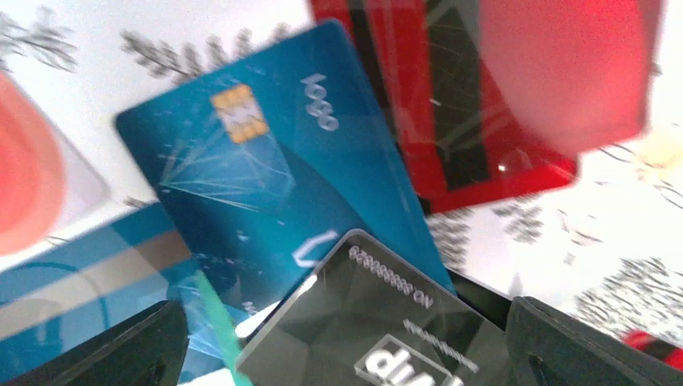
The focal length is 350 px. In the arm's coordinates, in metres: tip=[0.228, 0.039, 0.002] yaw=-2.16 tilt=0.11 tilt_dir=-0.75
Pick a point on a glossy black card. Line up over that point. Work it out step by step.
Glossy black card: at (370, 327)
Going straight down, the gripper lands at: (350, 318)
Offset right in the image: about 0.005 m
Offset up in the image: about -0.002 m
Image right, in the arm's axes = (cos(yaw), sin(yaw)) = (cos(-2.16), sin(-2.16)) = (-0.556, -0.831)
Image up, in the arm's axes = (-sin(yaw), cos(yaw)) = (0.831, -0.556)
Move = offset right * image right + offset up * image up = 0.005 * (-0.556, -0.831) + (-0.002) * (0.831, -0.556) = (-0.004, -0.003) m
New position = tip + move = (0.228, 0.039) + (-0.004, -0.003) = (0.224, 0.036) m
Distance to move = sqrt((-0.004)^2 + (-0.003)^2) = 0.005 m
Already lined up (within 0.02 m)? 0.005 < 0.02, so yes
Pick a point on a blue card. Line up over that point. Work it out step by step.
Blue card: at (266, 156)
Going straight down, the gripper lands at: (350, 318)
Offset right in the image: about -0.018 m
Offset up in the image: about 0.047 m
Image right, in the arm's axes = (cos(yaw), sin(yaw)) = (cos(-2.16), sin(-2.16)) = (-0.556, -0.831)
Image up, in the arm's axes = (-sin(yaw), cos(yaw)) = (0.831, -0.556)
Move = offset right * image right + offset up * image up = -0.018 * (-0.556, -0.831) + 0.047 * (0.831, -0.556) = (0.049, -0.011) m
New position = tip + move = (0.228, 0.039) + (0.049, -0.011) = (0.277, 0.028) m
Distance to move = sqrt(0.049^2 + (-0.011)^2) = 0.050 m
Already lined up (within 0.02 m)? 0.050 >= 0.02, so no
